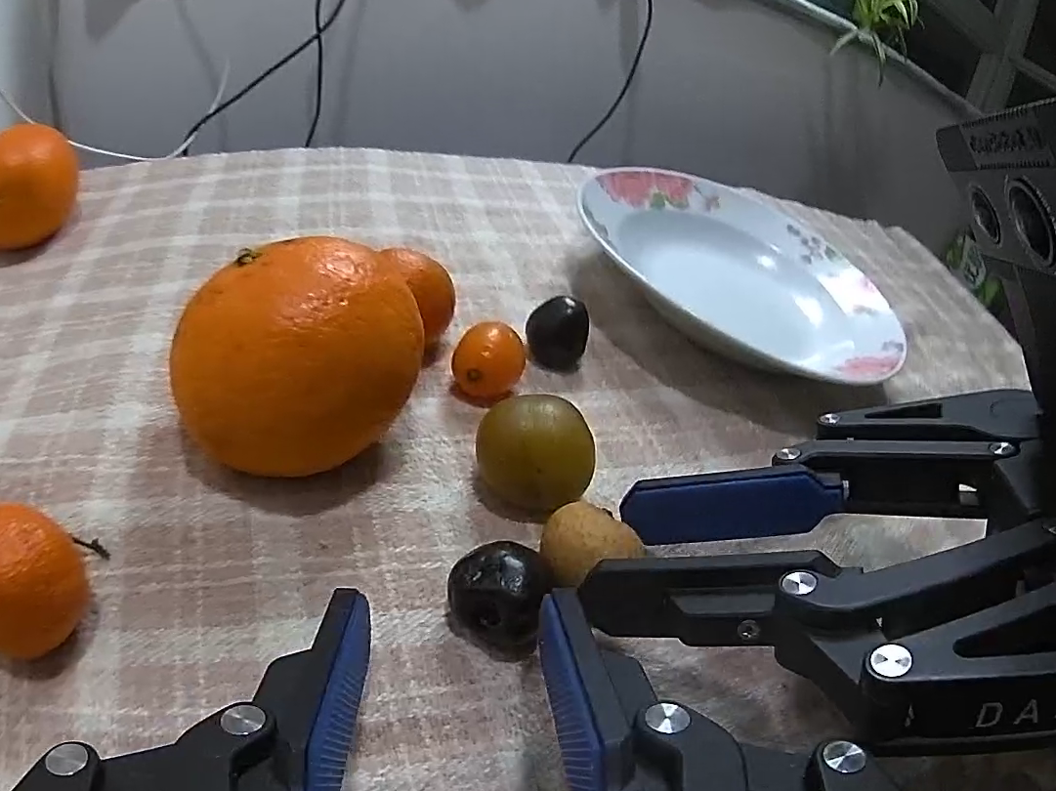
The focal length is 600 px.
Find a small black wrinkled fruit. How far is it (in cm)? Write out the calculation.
Pixel: (496, 589)
Edges: (481, 641), (512, 542)
Span in the image = √((512 − 481)² + (641 − 542)²) = 104 px
Real span ≈ 2.5 cm
Distance from the camera = focal length × real span ÷ span in the image = 600 × 2.5 ÷ 104 = 14.4 cm
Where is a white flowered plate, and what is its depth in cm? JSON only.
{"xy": [740, 276], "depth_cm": 29.3}
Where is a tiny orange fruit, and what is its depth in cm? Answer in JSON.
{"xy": [14, 571], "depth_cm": 10.4}
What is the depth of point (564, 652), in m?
0.099
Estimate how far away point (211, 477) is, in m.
0.163
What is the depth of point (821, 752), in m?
0.065
